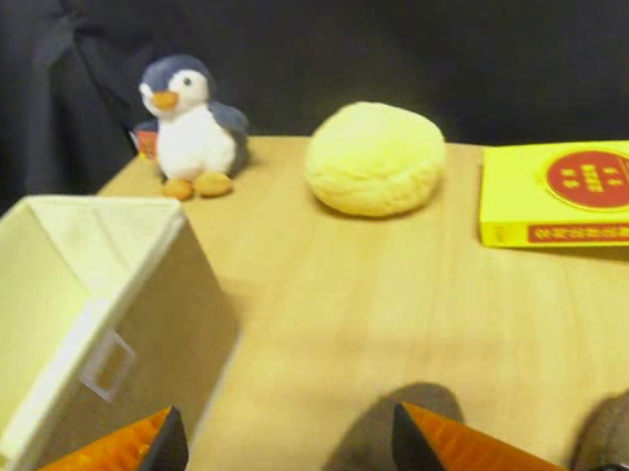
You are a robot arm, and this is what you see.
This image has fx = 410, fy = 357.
**Question:** Can the camera see the storage box right now? (yes/no)
**Answer:** yes

**Question:** Planning a pinch grasp on the yellow cushion: how wide is it? Measure in cm.
**Answer:** 15.9 centimetres wide.

**Question:** Could you estimate how far the wooden table seen at x=476, y=331 is from the camera? Measure in cm.
**Answer:** Somewhere near 33.0 centimetres.

